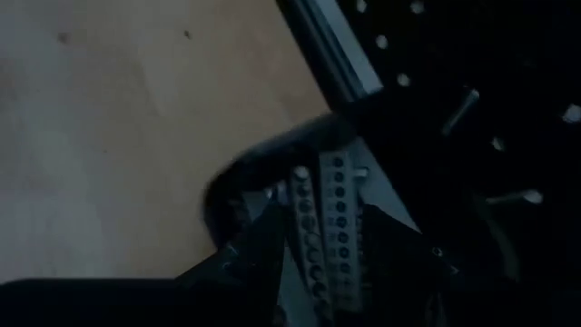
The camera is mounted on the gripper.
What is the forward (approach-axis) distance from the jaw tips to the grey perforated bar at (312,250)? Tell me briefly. About 1.3 cm.
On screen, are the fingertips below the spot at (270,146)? Yes.
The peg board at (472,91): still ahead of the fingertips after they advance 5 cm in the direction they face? Yes.
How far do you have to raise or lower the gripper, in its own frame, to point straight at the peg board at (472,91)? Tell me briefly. That's 3.6 cm up, gripper frame.
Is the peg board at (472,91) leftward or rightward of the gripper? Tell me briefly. Should be right.
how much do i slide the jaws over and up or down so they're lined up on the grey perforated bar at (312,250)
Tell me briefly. You'd go 0.2 cm to the left and 2.5 cm down.
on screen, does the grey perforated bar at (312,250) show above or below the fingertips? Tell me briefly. The grey perforated bar at (312,250) appears below the fingertips in the photo.
